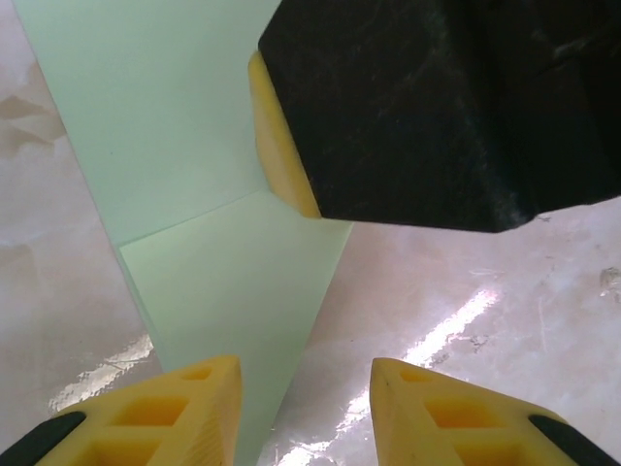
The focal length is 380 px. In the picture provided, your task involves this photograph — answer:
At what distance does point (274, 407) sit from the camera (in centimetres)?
12.6

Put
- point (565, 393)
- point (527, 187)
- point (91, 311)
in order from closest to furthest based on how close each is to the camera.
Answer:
point (527, 187) < point (91, 311) < point (565, 393)

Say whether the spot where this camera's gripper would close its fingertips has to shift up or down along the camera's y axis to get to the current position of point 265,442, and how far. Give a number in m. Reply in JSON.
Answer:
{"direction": "down", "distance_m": 0.033}

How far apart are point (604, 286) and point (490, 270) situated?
1.93 inches

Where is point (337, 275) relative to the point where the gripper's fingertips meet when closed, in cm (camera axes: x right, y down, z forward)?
(1.1, -2.1, 3.9)

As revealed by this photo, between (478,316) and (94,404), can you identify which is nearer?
(94,404)

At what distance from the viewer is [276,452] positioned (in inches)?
4.92

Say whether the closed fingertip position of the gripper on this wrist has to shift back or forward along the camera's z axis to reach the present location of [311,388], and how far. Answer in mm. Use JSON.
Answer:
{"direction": "forward", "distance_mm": 35}

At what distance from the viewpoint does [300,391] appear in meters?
0.13

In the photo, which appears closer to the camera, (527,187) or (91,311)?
(527,187)

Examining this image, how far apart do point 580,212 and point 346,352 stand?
0.356 feet

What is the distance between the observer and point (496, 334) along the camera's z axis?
14.0 centimetres

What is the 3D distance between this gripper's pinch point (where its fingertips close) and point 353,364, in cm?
4.2

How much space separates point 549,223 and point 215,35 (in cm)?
14.3

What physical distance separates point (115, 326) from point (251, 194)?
61mm

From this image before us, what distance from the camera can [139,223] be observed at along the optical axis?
12.5 centimetres

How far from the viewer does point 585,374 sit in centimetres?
14.4

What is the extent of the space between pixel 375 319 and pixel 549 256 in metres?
0.07

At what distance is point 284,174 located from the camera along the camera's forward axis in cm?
7.6

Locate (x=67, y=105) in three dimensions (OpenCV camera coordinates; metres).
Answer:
(-0.078, -0.043, 0.124)

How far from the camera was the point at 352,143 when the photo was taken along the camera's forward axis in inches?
2.41

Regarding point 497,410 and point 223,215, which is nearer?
point 497,410

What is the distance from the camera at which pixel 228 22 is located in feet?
0.44

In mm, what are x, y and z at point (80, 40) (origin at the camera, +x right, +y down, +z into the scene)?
(-75, -66, 127)

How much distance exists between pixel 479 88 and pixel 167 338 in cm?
11.3

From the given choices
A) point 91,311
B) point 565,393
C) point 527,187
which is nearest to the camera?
point 527,187

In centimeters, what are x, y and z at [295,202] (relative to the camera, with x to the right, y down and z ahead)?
(-0.2, -0.7, 7.7)
